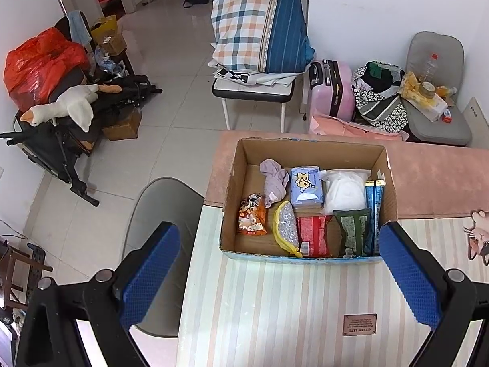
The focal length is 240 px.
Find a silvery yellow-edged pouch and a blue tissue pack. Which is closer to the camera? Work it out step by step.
Silvery yellow-edged pouch: pixel (287, 228), depth ~ 49.4 cm
Blue tissue pack: pixel (307, 186), depth ~ 56.1 cm
Comparison: 49.4 < 56.1
Closer: silvery yellow-edged pouch
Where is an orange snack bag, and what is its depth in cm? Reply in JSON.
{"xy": [251, 214], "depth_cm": 50.5}
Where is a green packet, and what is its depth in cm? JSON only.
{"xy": [353, 228], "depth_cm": 46.8}
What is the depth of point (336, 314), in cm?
41.9
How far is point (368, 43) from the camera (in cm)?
117.8
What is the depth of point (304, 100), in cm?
148.9
